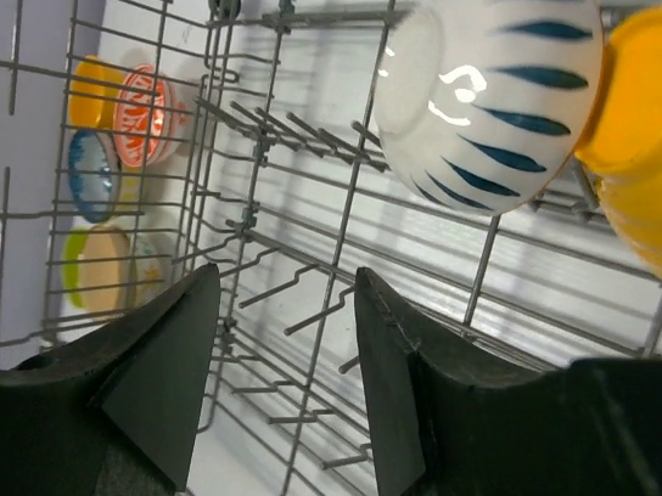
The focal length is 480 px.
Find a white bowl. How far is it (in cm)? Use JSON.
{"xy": [491, 67], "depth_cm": 17.1}
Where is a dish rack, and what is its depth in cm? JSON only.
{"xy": [280, 192], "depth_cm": 44.6}
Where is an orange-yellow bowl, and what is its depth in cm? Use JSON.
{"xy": [90, 107], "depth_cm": 67.2}
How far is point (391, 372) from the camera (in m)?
0.086
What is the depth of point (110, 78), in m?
0.605
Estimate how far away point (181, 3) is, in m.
0.576
